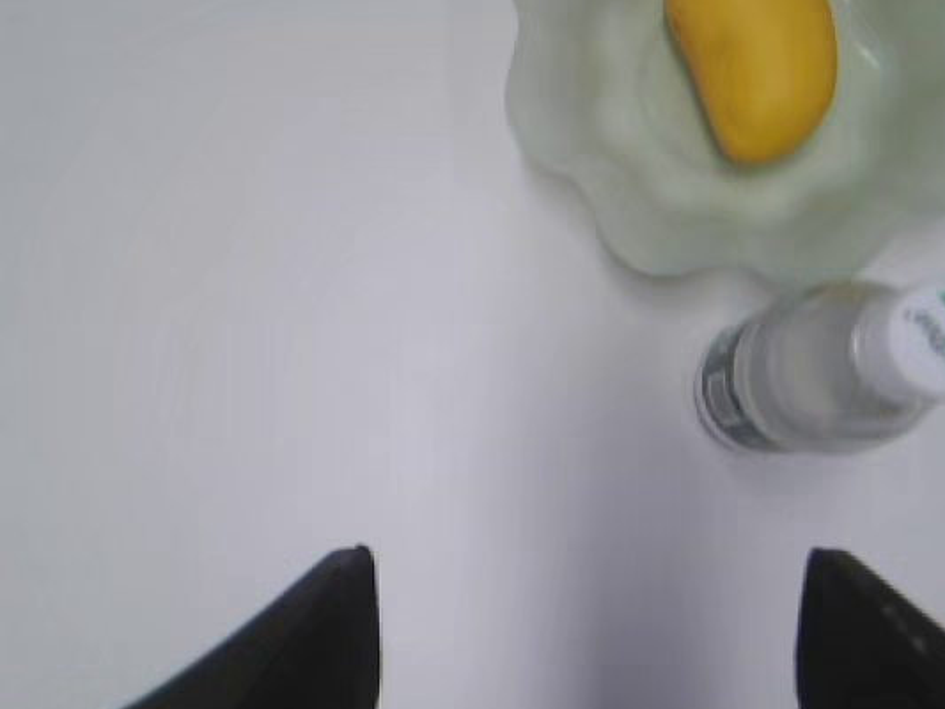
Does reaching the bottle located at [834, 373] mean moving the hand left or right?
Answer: right
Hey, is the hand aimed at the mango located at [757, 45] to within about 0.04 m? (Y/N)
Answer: N
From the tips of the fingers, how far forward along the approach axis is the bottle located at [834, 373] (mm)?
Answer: roughly 137 mm
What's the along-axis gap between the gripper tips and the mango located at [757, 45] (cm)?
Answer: roughly 26.9 cm
